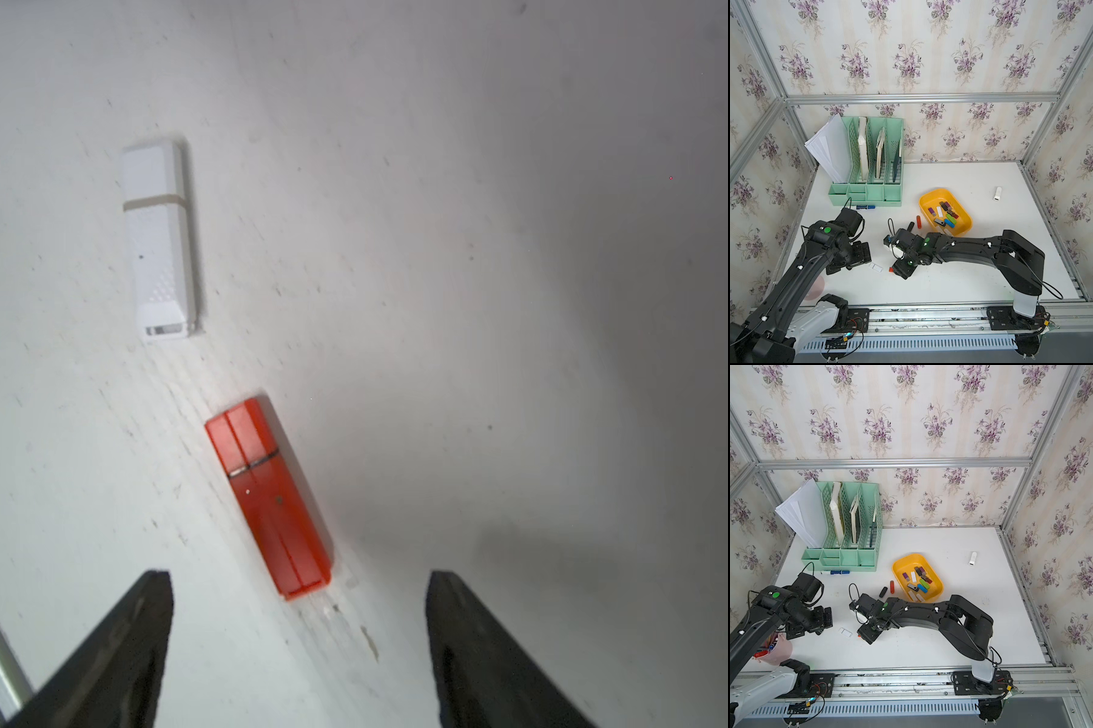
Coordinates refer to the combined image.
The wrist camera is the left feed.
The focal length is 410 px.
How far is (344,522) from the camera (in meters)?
0.120

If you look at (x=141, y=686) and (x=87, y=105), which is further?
(x=87, y=105)

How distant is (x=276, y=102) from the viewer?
0.111 metres

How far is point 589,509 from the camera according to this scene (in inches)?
4.73

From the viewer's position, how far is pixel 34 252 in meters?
0.113

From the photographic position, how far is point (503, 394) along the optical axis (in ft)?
0.387

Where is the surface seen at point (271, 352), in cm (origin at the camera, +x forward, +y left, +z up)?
(11.6, 2.8, 0.3)

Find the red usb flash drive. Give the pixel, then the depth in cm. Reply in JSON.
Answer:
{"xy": [268, 496], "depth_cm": 11.4}

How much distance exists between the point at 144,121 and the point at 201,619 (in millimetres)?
144

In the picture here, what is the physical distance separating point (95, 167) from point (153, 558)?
0.116m

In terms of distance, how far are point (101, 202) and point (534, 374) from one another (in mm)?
133

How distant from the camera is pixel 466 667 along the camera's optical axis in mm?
82

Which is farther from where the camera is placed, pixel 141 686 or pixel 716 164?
pixel 716 164

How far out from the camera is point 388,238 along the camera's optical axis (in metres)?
0.115

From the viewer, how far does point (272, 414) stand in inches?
4.63

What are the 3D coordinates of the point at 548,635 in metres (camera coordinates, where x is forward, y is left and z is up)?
(0.122, -0.048, -0.069)

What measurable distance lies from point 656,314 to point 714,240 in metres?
0.020

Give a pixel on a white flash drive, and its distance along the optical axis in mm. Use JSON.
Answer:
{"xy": [160, 239], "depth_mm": 109}

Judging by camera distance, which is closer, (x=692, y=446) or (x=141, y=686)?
(x=141, y=686)
